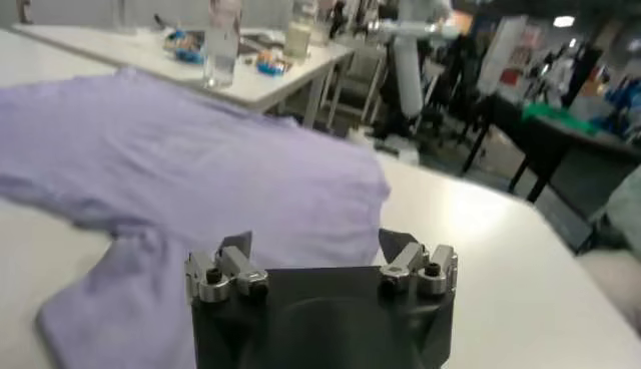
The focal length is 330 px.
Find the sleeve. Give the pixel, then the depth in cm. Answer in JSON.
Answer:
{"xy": [111, 302], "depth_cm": 21.4}

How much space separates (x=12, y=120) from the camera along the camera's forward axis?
355 millimetres

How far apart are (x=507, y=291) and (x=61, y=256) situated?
365 millimetres

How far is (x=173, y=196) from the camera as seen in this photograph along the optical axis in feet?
1.024

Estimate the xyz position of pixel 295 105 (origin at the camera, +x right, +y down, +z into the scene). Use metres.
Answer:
(-0.242, -0.706, 2.849)

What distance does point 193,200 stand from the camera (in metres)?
0.313

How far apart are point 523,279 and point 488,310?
72 mm

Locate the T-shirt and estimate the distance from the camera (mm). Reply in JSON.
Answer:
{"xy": [191, 161], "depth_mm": 365}

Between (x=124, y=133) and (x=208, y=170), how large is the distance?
4.74 inches

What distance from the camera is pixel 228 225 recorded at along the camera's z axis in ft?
0.971

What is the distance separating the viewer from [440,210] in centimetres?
39.5

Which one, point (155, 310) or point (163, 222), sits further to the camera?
point (163, 222)

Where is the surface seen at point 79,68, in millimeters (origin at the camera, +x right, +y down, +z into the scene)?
(-383, -187, 515)

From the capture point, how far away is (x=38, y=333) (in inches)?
7.52

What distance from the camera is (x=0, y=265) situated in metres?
0.221

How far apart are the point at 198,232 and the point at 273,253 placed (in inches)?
2.61

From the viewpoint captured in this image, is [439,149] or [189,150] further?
[439,149]

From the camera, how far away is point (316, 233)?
12.26 inches

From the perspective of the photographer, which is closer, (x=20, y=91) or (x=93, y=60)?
(x=20, y=91)
